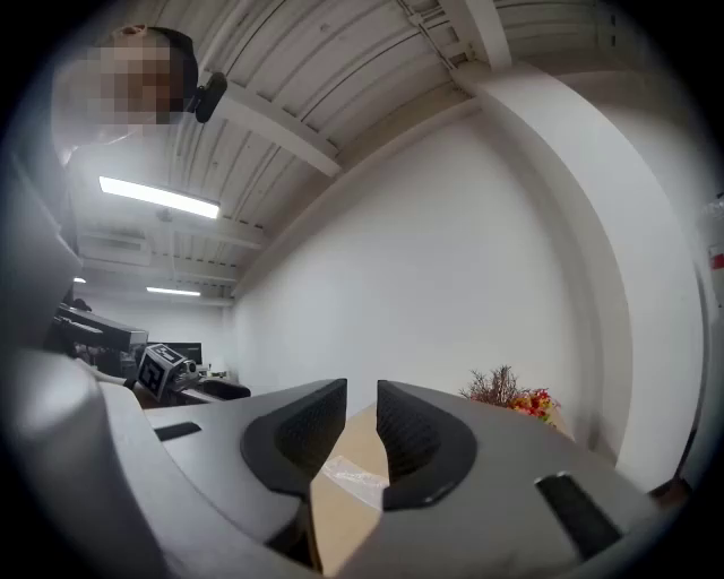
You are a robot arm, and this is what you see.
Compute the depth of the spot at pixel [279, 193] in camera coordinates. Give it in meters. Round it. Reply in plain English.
1.76 m, roughly.
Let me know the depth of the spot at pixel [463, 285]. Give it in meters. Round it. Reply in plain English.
Depth: 0.85 m.
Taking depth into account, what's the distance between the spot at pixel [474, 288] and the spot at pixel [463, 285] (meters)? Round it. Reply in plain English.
I'd say 0.06 m.
